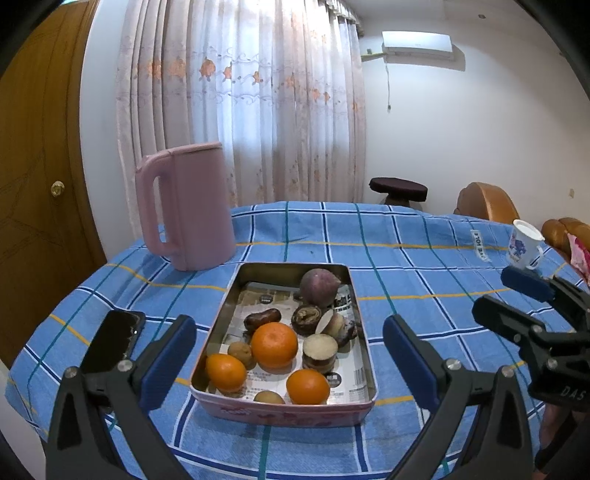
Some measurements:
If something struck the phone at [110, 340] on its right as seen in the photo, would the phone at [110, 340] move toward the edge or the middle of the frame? the edge
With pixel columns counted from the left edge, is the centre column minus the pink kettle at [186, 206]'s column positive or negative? positive
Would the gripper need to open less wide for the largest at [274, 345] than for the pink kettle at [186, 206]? yes
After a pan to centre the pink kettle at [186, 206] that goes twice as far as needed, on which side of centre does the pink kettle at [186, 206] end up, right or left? right
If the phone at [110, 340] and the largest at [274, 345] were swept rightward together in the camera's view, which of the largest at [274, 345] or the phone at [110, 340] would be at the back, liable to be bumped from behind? the phone
